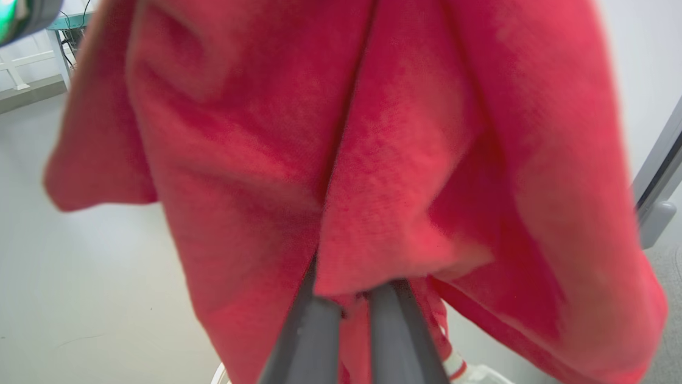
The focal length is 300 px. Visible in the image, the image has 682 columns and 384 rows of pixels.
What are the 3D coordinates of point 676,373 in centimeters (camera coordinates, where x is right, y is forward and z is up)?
(30.5, 23.0, -16.5)

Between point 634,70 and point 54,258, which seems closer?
point 634,70

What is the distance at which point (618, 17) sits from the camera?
417mm

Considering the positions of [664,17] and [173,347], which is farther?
[173,347]

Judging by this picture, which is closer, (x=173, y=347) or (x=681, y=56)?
(x=681, y=56)

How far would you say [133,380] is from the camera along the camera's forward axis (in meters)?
0.563

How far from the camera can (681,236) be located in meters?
0.541

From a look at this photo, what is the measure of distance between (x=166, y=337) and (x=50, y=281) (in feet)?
1.339

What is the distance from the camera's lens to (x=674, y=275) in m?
0.297

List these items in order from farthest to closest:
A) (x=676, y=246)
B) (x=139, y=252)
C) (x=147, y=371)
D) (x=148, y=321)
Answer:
(x=139, y=252)
(x=148, y=321)
(x=147, y=371)
(x=676, y=246)

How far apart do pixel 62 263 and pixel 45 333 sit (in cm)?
23.2

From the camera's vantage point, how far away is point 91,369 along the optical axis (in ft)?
1.904

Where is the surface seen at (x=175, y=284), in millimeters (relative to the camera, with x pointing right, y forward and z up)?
(-404, 738, -225)

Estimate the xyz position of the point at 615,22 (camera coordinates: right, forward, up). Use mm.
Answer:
(428, 422, 265)

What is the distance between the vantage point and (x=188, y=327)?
0.645 meters

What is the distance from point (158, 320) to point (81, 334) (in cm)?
16.4

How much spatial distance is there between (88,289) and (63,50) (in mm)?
1192

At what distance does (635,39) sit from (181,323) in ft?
3.257

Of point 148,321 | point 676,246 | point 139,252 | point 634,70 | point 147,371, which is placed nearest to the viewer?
point 676,246

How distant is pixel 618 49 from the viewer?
1.434 ft

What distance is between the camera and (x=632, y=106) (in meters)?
0.467

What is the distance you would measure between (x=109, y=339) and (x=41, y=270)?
1.228 ft

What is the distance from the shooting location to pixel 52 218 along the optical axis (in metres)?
0.979
